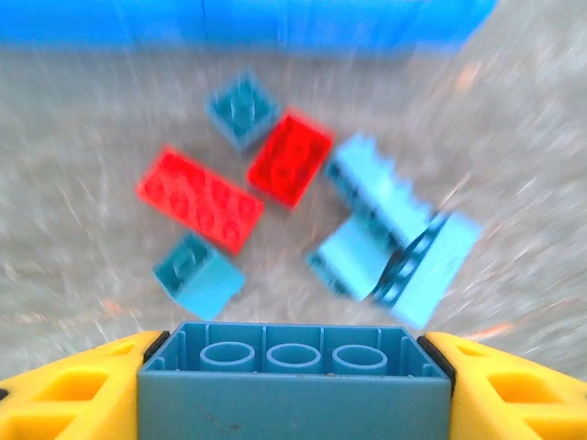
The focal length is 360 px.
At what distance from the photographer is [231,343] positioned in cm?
9.1

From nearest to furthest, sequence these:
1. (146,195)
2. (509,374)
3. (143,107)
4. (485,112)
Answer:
(509,374) → (146,195) → (143,107) → (485,112)

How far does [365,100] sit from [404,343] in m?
0.182

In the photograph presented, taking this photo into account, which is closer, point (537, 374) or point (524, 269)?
point (537, 374)

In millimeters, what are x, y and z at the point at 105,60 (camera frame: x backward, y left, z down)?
(-223, 114, -101)

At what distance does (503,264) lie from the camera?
0.755 ft

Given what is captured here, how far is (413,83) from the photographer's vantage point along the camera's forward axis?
0.803ft

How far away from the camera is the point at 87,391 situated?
0.063 m

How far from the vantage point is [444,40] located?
0.213 m

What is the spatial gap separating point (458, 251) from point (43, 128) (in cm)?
24.8

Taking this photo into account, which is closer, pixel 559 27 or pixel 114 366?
pixel 114 366

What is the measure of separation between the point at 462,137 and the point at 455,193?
40mm

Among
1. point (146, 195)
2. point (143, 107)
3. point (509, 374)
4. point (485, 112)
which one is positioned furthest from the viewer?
point (485, 112)

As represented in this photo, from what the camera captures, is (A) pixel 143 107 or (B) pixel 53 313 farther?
(A) pixel 143 107

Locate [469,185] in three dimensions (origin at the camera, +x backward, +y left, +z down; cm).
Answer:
(-23.7, -11.9, -2.3)

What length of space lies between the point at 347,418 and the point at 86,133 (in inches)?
8.45

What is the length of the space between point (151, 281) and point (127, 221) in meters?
0.038

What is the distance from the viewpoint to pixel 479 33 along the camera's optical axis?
0.847ft

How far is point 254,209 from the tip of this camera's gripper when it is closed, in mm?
116

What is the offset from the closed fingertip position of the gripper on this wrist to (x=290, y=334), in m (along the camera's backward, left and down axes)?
(-0.007, 0.001, -0.003)

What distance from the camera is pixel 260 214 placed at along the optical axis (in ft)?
0.653

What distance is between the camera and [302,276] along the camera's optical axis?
214 millimetres

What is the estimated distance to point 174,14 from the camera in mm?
180

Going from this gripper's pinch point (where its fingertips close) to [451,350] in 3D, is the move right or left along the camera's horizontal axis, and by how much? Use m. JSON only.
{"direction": "right", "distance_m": 0.036}

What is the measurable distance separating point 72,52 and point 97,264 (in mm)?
133

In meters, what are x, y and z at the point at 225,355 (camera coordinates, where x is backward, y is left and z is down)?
(-0.091, 0.016, 0.034)

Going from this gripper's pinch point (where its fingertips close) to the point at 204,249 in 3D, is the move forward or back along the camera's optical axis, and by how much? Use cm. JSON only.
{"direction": "forward", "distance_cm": 9.6}
